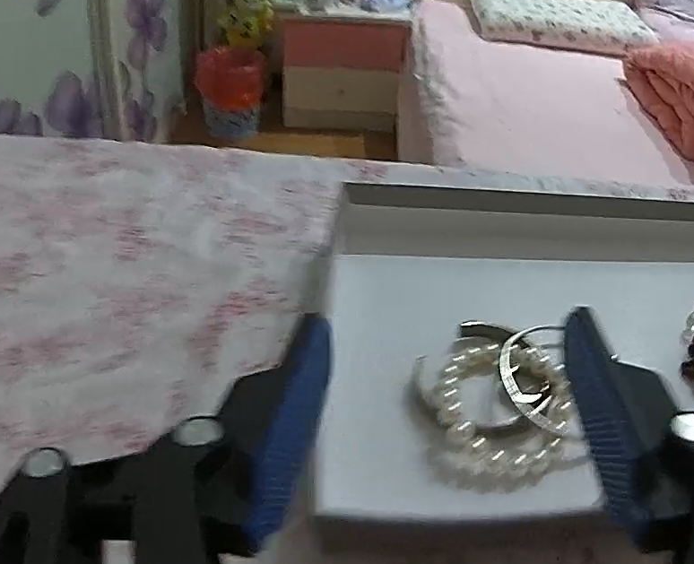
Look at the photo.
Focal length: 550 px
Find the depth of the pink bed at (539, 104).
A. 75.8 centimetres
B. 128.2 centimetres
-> B
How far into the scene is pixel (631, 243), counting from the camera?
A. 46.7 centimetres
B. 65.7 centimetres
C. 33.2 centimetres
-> C
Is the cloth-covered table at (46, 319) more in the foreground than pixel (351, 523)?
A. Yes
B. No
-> B
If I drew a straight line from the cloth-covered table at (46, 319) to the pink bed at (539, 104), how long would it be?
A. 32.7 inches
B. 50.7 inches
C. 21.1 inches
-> B
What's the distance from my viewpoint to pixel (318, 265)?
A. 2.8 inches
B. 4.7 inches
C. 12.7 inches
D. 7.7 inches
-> C
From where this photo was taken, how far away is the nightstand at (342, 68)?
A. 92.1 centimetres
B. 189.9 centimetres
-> B
